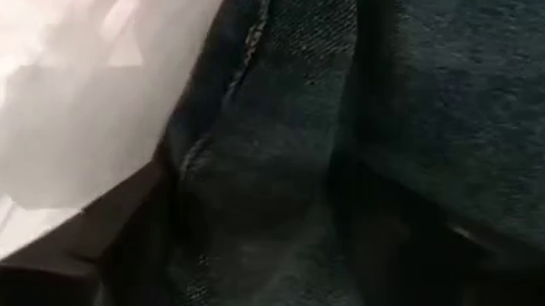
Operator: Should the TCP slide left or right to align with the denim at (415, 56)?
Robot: right
